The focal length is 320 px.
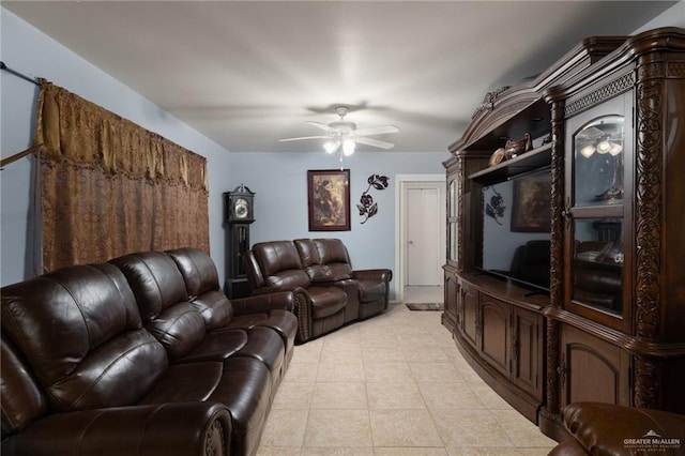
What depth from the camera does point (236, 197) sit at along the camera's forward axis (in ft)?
15.2

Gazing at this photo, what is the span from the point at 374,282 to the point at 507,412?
253 centimetres

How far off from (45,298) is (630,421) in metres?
2.12

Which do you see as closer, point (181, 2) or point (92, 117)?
point (181, 2)

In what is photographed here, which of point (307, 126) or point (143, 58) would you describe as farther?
point (307, 126)

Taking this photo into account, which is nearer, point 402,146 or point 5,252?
point 5,252

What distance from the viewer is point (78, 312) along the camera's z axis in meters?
1.37

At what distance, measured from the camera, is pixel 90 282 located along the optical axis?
1.51 meters

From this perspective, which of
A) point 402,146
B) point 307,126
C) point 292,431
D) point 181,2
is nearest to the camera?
point 181,2

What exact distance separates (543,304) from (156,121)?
3473 mm

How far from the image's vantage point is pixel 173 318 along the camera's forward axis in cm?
207

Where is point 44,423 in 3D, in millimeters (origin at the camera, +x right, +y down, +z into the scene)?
(-1052, 689, 1146)

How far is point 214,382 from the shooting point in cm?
169

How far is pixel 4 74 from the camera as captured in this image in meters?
1.65

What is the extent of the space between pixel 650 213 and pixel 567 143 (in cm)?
60

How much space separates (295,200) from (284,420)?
3.55m

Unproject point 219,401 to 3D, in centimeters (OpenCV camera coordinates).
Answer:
(-56, 80, 149)

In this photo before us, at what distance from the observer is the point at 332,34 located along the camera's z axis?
1876 millimetres

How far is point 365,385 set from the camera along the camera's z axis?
2.58 metres

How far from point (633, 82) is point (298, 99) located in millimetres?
2241

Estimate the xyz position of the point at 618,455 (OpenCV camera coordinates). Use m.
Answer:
(0.78, 0.65, 0.92)

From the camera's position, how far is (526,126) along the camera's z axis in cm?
254

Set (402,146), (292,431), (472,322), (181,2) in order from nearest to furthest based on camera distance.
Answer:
(181,2) → (292,431) → (472,322) → (402,146)
